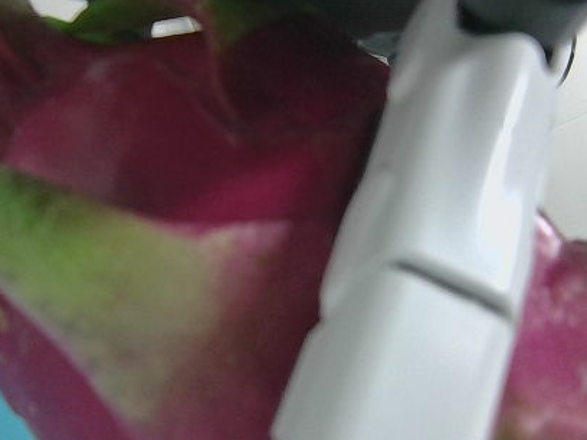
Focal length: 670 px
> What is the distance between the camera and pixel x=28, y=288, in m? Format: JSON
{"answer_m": 0.078}
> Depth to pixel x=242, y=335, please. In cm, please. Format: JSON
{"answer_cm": 7.4}
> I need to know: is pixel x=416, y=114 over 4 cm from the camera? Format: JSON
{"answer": true}
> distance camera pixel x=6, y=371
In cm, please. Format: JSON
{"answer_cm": 9.0}
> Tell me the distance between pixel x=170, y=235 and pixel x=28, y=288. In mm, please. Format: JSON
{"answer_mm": 19}
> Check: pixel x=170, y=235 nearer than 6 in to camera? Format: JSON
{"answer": true}
